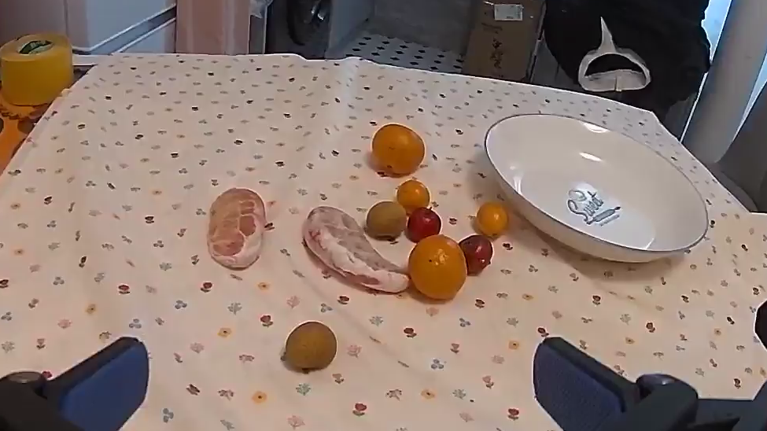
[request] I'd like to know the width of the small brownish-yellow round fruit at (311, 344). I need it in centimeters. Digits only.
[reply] 2.8
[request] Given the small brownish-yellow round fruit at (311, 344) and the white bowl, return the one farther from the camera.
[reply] white bowl
